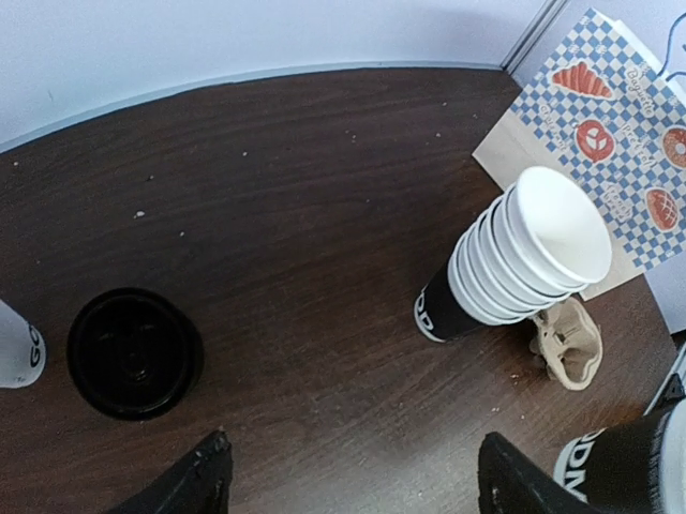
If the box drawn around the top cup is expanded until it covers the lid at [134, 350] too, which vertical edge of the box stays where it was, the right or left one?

right

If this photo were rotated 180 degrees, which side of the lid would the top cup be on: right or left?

left

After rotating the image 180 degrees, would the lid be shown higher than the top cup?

yes

